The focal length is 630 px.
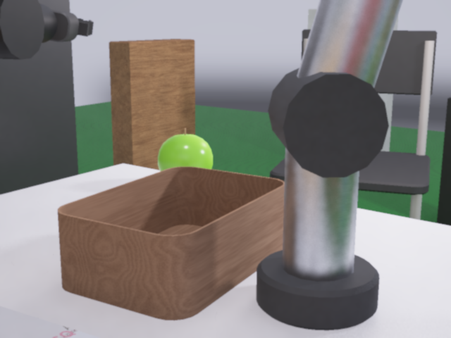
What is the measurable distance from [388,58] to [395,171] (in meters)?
0.404

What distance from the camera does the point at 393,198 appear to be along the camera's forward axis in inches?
125.64

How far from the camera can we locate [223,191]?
0.733m

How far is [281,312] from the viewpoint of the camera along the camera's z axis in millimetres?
523

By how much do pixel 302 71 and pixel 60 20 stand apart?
41.5cm

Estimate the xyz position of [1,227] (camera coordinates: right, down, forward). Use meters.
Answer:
(-0.270, 0.071, 0.761)

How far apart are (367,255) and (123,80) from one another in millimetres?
1629

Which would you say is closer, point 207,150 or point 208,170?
point 208,170

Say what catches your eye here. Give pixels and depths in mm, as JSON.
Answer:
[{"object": "bin", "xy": [170, 261], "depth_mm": 520}]

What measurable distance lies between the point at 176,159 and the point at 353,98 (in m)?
0.465

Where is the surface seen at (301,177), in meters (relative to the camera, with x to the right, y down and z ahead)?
(0.062, 0.007, 0.512)

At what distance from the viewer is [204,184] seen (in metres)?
0.745

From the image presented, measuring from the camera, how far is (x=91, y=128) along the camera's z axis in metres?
5.099

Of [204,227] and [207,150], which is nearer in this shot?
[204,227]

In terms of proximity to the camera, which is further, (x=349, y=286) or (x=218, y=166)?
(x=218, y=166)

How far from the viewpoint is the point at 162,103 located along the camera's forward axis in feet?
7.566

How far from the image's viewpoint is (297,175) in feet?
1.693

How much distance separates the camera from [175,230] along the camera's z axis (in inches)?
29.33
